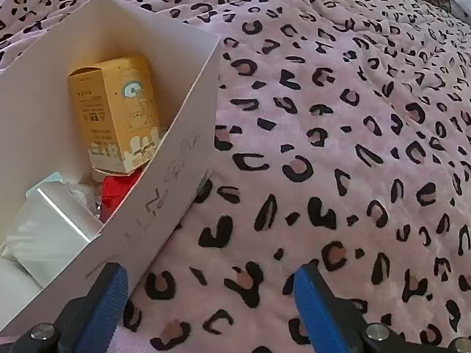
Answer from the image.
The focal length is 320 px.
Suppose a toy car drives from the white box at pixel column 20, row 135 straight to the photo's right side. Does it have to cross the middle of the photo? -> yes
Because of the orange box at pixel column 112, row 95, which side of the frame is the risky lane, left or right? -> left
